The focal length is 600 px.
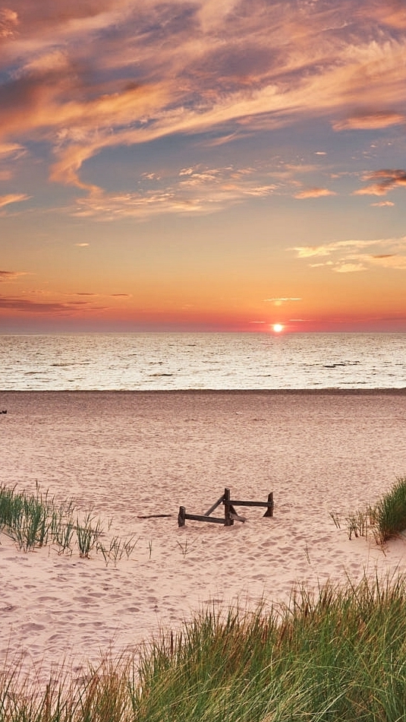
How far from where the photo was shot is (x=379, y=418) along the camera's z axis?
90.3 ft

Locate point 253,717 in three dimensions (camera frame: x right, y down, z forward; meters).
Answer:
(0.26, 1.83, 3.13)

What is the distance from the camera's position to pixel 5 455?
725 inches

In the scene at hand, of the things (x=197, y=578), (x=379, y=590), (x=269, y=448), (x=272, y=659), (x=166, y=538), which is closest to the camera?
(x=272, y=659)

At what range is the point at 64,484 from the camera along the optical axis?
1508 cm

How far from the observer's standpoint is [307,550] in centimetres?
1017

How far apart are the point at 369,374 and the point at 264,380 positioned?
13860mm

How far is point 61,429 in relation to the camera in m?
24.5

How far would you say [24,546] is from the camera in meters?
9.33

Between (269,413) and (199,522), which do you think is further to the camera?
(269,413)

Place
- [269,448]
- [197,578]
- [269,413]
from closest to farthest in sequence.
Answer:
[197,578]
[269,448]
[269,413]

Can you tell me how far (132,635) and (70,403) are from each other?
27818 millimetres

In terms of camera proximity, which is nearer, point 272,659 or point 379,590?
point 272,659

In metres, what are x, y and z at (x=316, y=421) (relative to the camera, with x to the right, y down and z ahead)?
(5.01, 2.67, 26.50)

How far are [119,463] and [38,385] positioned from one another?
37588 mm

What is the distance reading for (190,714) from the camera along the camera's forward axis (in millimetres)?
3129

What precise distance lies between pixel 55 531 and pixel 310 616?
645 cm

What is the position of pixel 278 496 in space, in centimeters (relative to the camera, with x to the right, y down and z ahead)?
(175, 317, 1408)

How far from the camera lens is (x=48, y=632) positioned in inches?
256

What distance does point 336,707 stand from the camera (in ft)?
10.7

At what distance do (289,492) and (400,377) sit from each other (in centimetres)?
5135

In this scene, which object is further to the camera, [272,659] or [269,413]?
[269,413]

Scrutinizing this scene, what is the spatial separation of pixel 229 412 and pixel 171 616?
22.8m
